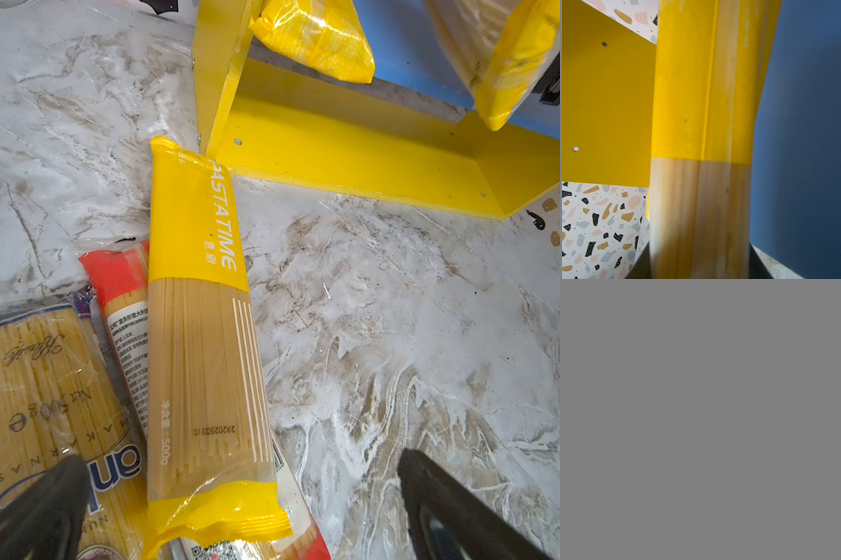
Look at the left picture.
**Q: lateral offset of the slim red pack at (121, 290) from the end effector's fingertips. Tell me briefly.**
9 centimetres to the left, more or less.

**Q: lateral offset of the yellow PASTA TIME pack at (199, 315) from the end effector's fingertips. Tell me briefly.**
3 centimetres to the left, more or less.

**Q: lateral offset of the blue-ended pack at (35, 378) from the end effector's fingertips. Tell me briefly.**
13 centimetres to the left, more or less.

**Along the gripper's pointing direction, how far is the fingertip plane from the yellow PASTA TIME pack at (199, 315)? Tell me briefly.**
Roughly 13 centimetres ahead of the tips.

